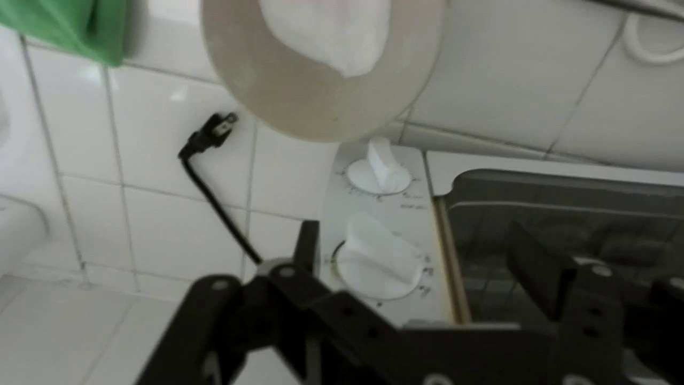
What depth does the camera see the top knob at <386, 171> at? (in centimetres) Roughly is fine.
=> 23
Between pixel <170, 288> and pixel <389, 56>, what's closest to the camera?
=> pixel <389, 56>
nearer the camera? pixel <657, 154> or pixel <389, 268>
=> pixel <389, 268>
Let me know the depth of pixel <380, 60>. (in centimetres) Roughly is fine.
=> 25
Please verify whether the lens is less than 13 centimeters from pixel <371, 18>. Return a boolean.
=> False
distance from camera to pixel <566, 22>? (in centimetres) Roughly is fine.
=> 25
